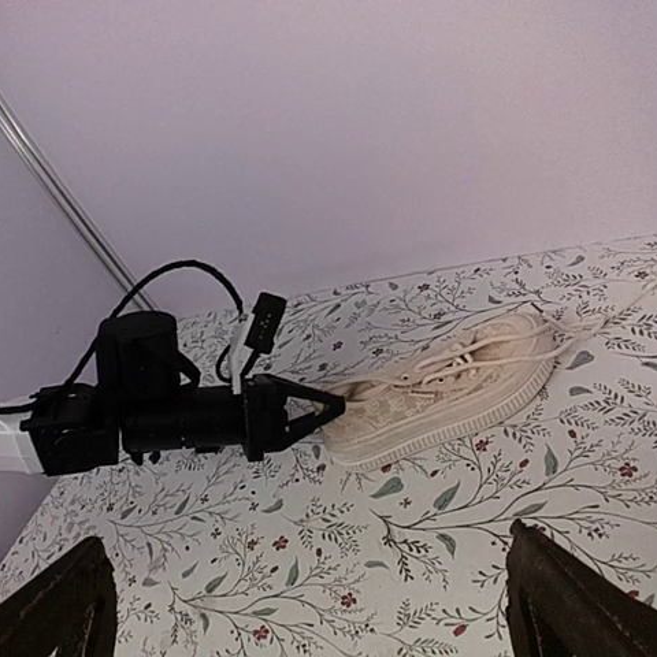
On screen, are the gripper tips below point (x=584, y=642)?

no

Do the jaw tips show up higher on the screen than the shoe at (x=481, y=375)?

no

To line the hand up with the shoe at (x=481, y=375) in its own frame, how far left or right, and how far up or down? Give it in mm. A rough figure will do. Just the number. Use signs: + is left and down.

[-172, 141]

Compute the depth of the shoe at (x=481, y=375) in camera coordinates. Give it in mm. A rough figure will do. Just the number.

433

